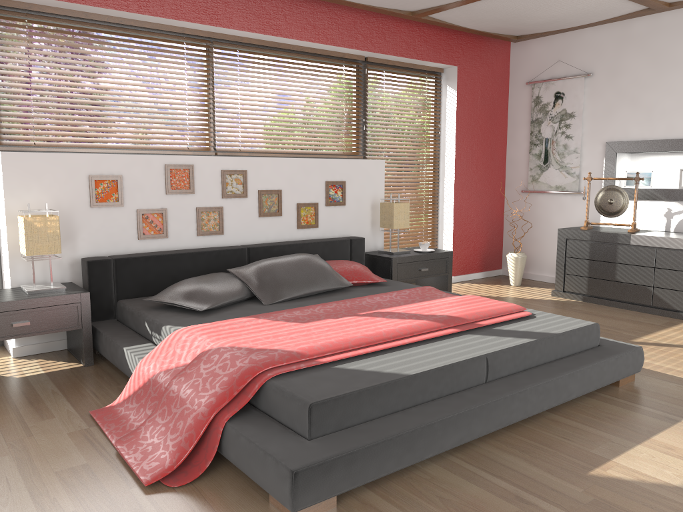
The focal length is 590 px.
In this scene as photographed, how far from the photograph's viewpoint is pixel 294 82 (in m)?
4.77

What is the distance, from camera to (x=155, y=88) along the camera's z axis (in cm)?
417

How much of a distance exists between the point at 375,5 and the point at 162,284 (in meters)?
2.65

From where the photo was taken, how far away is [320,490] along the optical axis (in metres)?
1.85

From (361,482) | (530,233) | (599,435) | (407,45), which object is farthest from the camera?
(530,233)

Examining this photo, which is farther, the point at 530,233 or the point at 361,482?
the point at 530,233

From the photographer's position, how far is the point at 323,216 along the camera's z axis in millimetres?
4764

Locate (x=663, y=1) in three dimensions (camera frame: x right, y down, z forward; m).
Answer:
(2.46, -1.94, 4.51)

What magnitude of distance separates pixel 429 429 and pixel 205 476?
0.82 m

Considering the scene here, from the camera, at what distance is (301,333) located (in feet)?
8.79

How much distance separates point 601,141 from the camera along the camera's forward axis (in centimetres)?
541

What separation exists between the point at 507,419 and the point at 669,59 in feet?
12.9

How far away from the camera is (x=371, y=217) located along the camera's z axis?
5077 millimetres

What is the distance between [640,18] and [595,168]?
1305 millimetres

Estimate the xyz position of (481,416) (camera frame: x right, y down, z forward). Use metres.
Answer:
(0.54, 0.62, 2.30)

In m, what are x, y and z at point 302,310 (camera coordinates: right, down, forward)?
(-0.21, 0.29, 3.20)

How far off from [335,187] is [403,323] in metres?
2.17

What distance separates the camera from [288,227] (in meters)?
4.57

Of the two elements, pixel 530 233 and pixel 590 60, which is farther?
pixel 530 233

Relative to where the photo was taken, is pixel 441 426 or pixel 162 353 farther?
pixel 162 353

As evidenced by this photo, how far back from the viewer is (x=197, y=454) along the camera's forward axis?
7.12ft

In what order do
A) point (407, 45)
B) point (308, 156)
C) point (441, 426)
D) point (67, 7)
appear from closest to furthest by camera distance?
point (441, 426), point (67, 7), point (308, 156), point (407, 45)

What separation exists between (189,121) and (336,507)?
3219mm
